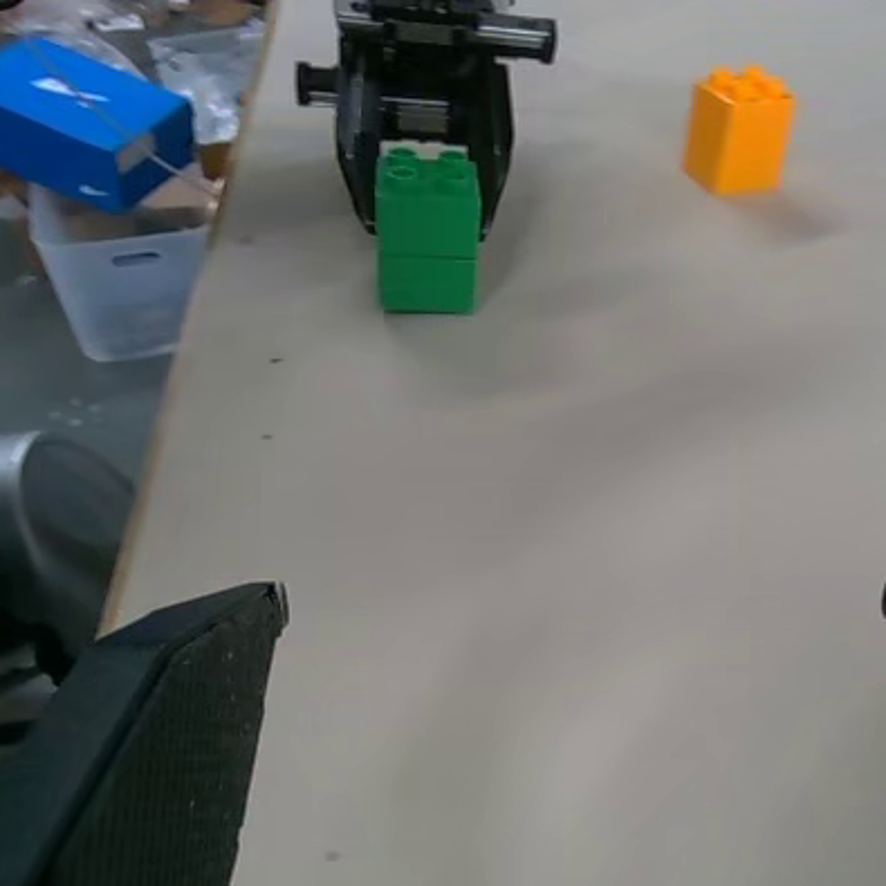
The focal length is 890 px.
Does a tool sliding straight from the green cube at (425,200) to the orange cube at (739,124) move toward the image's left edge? No
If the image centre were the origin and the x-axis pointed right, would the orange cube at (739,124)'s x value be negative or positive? Positive
